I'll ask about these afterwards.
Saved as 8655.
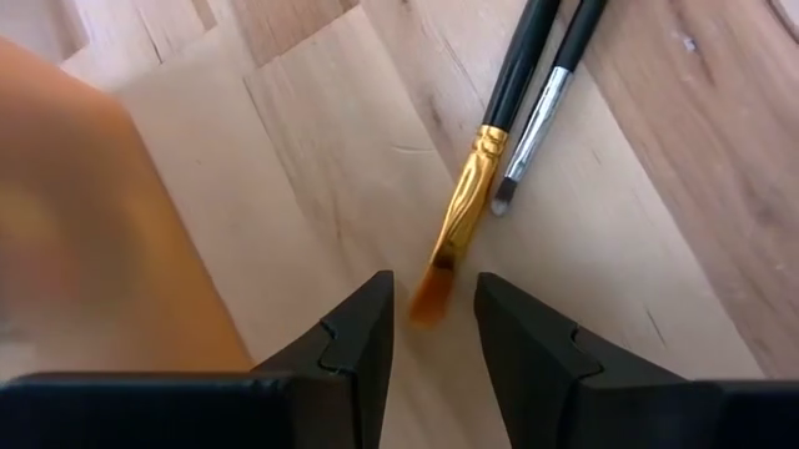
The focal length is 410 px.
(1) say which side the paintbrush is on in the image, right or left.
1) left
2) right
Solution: 2) right
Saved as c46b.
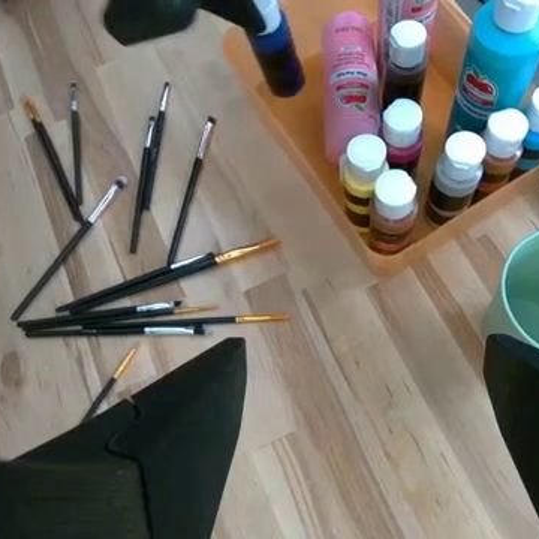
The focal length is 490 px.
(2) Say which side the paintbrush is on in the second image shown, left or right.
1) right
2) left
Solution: 2) left
